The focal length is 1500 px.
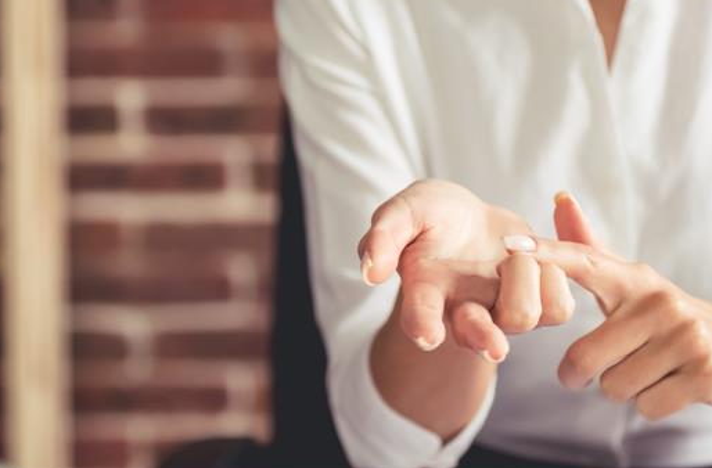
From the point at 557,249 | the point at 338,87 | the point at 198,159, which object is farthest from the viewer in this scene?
the point at 198,159

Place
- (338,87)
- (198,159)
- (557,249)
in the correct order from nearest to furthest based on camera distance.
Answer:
(557,249) < (338,87) < (198,159)

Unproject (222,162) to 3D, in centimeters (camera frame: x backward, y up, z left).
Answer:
(-221, 11, 20)

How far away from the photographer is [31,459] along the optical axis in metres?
2.13

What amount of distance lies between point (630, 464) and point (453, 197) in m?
0.39

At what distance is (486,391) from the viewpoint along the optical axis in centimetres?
119

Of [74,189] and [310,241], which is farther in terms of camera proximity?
[74,189]

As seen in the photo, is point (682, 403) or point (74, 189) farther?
point (74, 189)

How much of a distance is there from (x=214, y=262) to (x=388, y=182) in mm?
998

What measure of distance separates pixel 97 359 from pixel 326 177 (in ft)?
3.58

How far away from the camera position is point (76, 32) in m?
2.19

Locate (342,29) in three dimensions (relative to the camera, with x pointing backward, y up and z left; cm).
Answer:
(-134, 18, 1)

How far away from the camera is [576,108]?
4.38 ft

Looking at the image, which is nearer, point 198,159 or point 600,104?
point 600,104

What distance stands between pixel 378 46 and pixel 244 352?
1.01 metres

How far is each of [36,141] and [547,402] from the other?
968mm

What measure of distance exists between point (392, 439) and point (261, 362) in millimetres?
1145

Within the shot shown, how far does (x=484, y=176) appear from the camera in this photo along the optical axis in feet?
4.43

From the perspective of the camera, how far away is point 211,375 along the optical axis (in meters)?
2.28

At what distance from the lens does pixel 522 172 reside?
134 cm

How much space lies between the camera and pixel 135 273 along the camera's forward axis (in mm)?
2254

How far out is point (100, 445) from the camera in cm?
232

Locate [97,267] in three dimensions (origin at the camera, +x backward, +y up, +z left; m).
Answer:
(-2.26, -0.05, 0.39)
